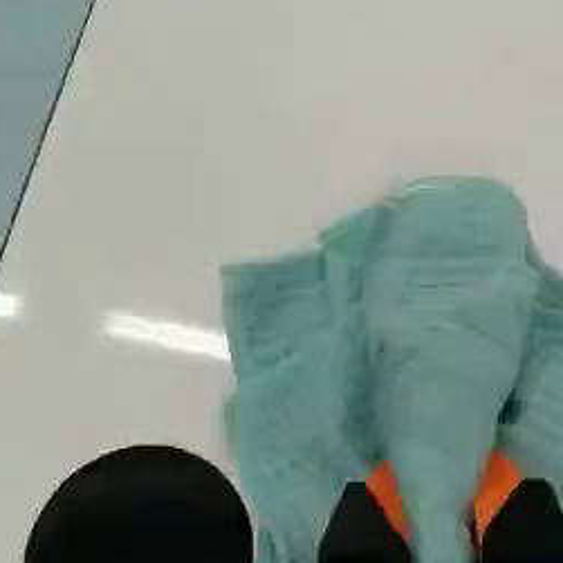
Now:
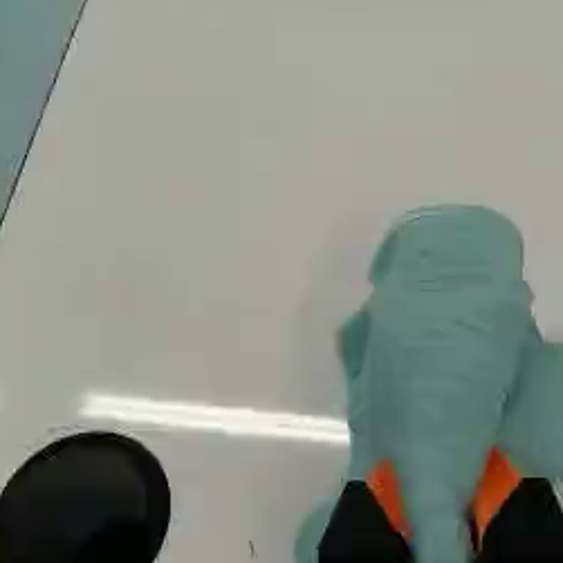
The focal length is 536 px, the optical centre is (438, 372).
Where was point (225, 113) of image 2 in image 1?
[330, 18]
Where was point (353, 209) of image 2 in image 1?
[497, 165]
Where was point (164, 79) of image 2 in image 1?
out of view
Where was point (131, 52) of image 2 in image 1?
out of view
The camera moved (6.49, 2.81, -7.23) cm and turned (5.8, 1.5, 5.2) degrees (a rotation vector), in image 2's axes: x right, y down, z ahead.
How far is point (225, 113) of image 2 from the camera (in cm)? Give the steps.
Match in image 1: (330, 18)
Lens distortion: small
Without the rotation = (330, 18) rotated by (-5.8, -1.5, -5.2) degrees = (294, 100)
Parallax in x = 294 - 225 = 69 px
Pixels from centre = 294 - 438 = -144 px
Depth = (focal length * move right - pixels from centre * move ahead) / parallax = (536 * 6.49 - (-144) * (-7.23)) / 69 = (3478.64 - 1041.12) / 69 = 2437.52 / 69 = 35.3 cm
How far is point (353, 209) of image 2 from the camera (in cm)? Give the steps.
Match in image 1: (497, 165)
Lens distortion: small
Without the rotation = (497, 165) rotated by (-5.8, -1.5, -5.2) degrees = (465, 222)
Parallax in x = 465 - 353 = 112 px
Pixels from centre = 465 - 438 = 27 px
Depth = (focal length * move right - pixels from centre * move ahead) / parallax = (536 * 6.49 - 27 * (-7.23)) / 112 = (3478.64 - (-195.21)) / 112 = 3673.85 / 112 = 32.8 cm
